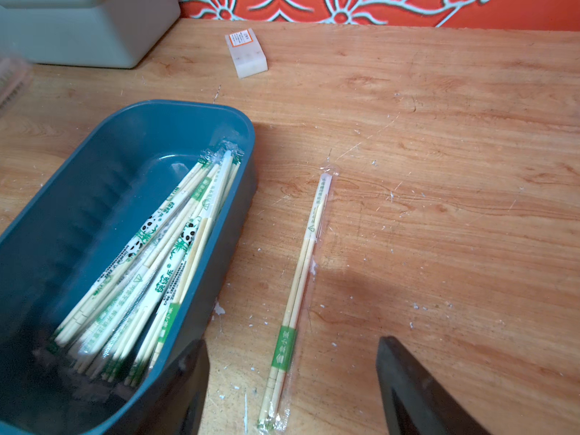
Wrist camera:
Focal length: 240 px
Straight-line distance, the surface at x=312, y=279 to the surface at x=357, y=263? Close to 0.042 metres.
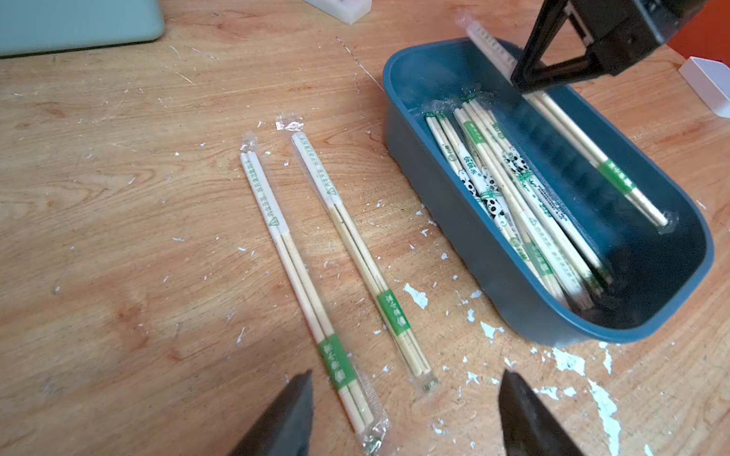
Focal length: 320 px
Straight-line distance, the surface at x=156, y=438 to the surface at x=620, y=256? Close to 0.329 metres.
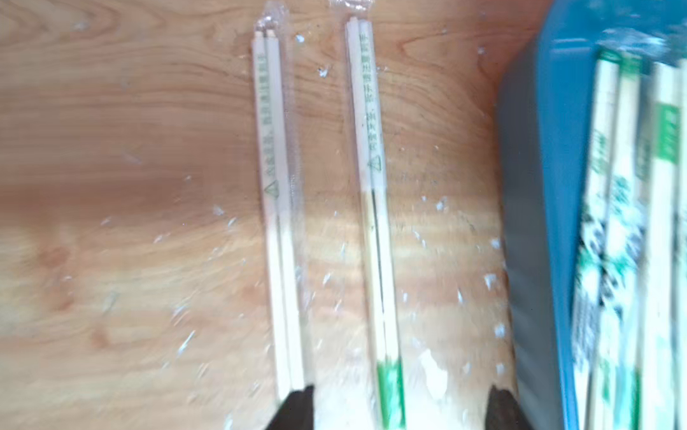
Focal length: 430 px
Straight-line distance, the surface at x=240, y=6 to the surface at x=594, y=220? Close to 0.199 metres.
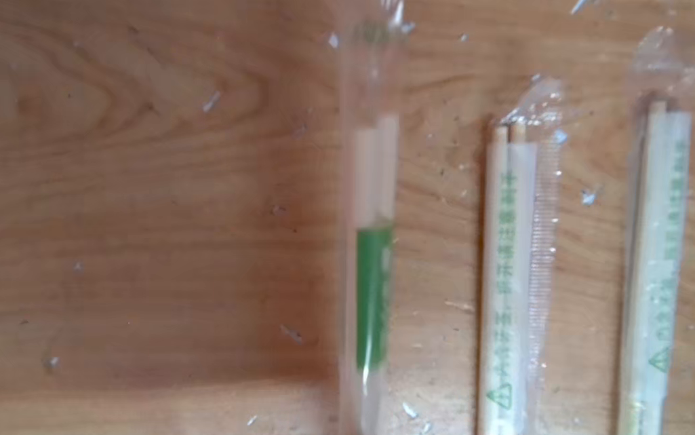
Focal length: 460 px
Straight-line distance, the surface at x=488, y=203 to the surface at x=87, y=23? Close to 0.105 metres.
